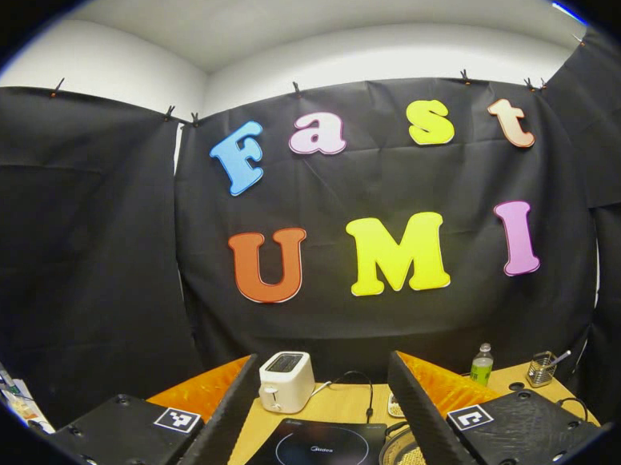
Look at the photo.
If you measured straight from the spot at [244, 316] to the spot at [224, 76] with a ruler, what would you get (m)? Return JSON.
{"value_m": 1.741}
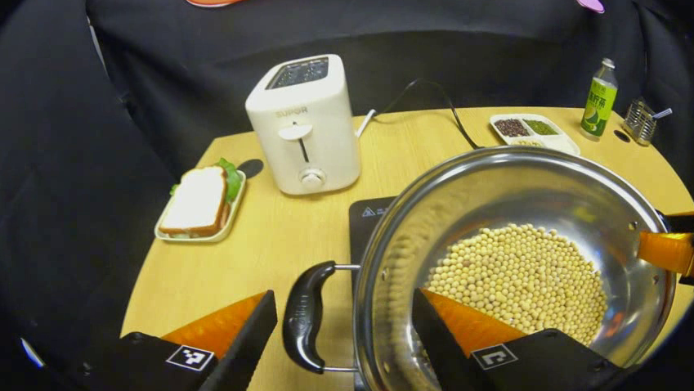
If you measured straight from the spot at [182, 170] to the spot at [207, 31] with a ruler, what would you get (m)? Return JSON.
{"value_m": 0.458}
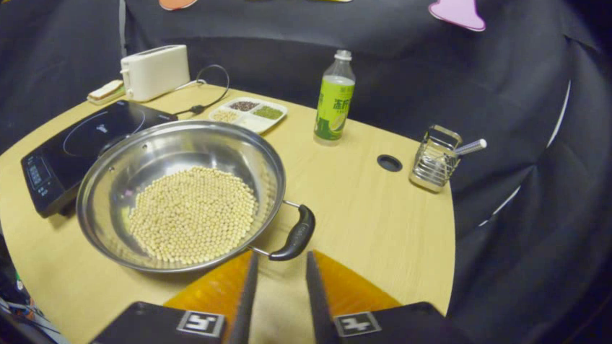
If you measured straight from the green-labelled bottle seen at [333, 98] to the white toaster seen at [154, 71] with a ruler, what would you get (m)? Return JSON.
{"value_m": 0.524}
